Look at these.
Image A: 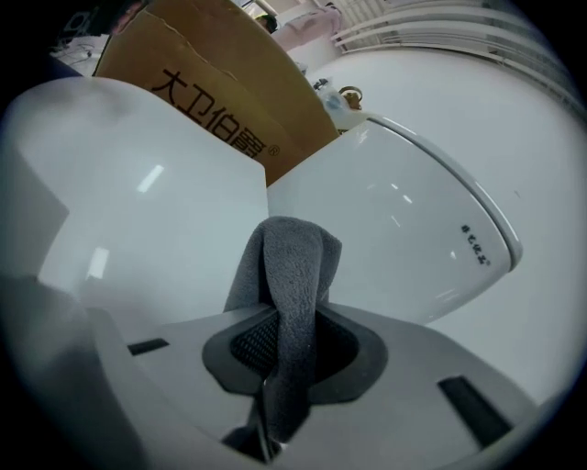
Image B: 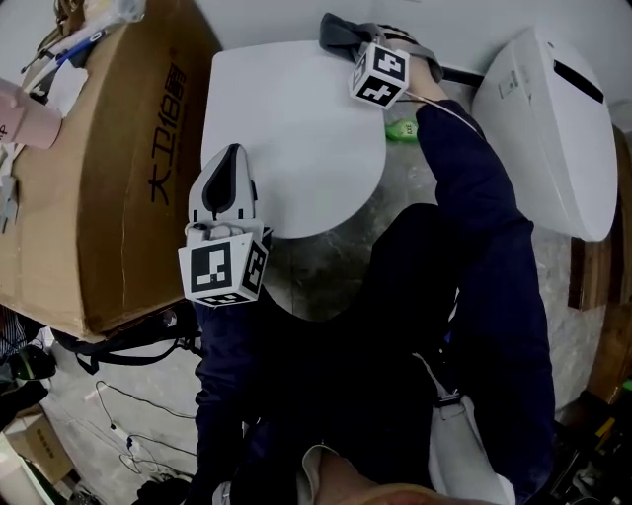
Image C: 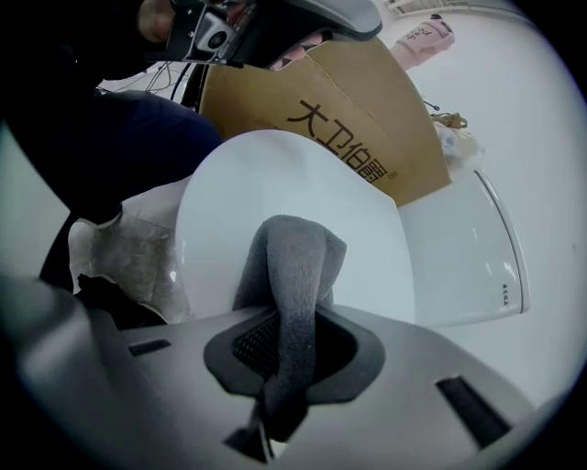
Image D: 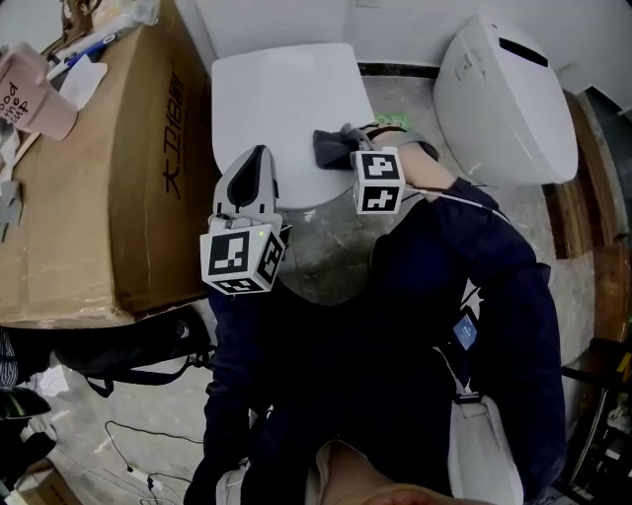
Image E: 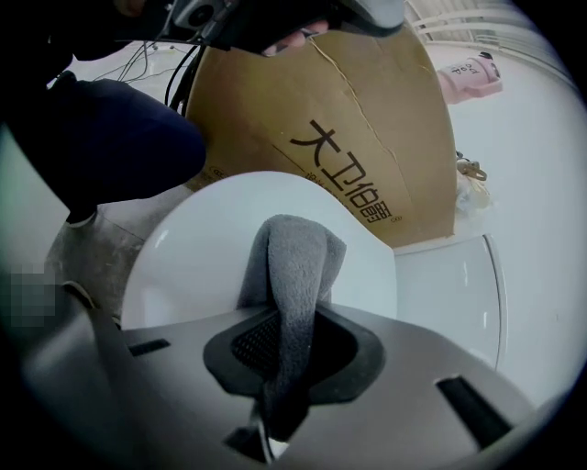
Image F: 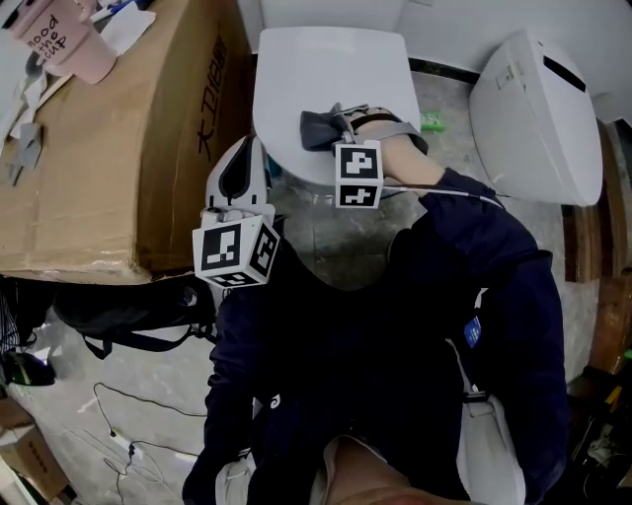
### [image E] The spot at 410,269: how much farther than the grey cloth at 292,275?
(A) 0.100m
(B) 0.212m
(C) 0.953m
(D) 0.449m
B

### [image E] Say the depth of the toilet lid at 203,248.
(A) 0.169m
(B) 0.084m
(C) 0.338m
B

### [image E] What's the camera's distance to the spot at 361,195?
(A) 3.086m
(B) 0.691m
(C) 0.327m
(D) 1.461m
C

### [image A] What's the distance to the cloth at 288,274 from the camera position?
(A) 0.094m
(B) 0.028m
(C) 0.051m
A

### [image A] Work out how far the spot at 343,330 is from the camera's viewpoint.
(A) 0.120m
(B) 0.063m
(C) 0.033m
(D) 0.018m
B

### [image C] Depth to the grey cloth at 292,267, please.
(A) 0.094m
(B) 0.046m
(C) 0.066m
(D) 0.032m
A

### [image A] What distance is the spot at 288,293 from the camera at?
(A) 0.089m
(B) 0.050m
A

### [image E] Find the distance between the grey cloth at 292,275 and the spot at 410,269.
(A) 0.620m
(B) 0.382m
B

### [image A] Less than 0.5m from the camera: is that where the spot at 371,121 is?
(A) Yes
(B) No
A

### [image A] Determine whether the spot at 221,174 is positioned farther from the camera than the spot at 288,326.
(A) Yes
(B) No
A

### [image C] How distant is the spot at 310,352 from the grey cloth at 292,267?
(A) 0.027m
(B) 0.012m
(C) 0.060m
C

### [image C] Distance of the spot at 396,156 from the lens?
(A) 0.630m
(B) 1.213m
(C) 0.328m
C

